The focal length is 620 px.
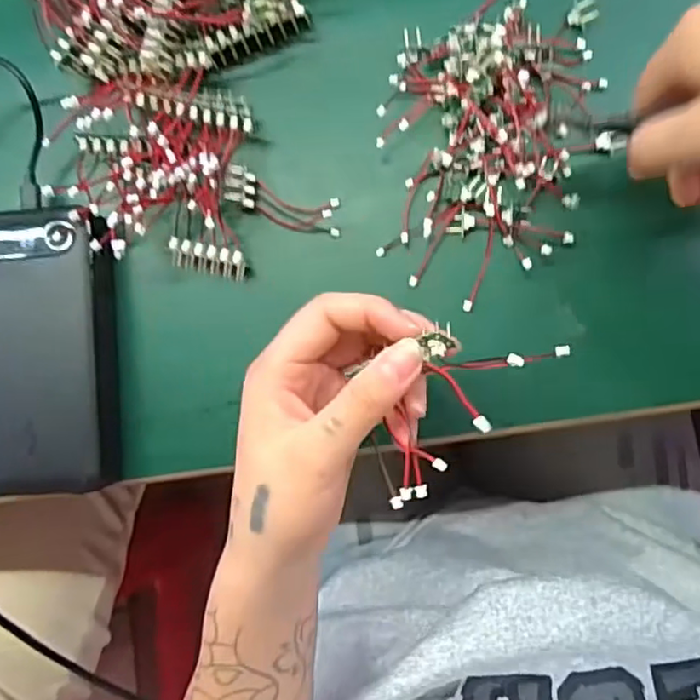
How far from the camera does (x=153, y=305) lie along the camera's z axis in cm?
38.5

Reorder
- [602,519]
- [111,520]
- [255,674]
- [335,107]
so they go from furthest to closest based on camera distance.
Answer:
1. [111,520]
2. [602,519]
3. [335,107]
4. [255,674]

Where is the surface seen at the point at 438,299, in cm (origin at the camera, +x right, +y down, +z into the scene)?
(4.9, -2.8, 34.0)

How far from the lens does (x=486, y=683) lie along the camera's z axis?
282 millimetres

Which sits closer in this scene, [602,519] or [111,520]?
[602,519]

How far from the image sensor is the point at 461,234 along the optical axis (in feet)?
1.12

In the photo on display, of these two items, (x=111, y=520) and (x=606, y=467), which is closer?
(x=606, y=467)

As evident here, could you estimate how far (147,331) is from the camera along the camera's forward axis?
0.38 meters

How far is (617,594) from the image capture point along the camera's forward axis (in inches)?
12.38

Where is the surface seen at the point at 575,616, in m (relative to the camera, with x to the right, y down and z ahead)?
(0.120, 0.142, 0.320)

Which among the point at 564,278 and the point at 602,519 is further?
the point at 602,519

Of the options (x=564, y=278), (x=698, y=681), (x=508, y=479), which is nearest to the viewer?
(x=698, y=681)

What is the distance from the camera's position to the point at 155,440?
38.6 cm

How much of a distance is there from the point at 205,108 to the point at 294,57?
67 millimetres

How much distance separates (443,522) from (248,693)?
7.99 inches

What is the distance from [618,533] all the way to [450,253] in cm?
22.8

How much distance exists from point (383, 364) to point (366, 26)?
226 millimetres

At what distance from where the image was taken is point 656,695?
241 millimetres

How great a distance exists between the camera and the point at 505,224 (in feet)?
1.10

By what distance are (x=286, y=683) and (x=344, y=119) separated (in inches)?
12.14

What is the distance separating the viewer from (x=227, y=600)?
281 mm

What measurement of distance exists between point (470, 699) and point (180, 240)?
0.28m

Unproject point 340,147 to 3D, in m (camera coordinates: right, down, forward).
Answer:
(-0.005, -0.117, 0.366)
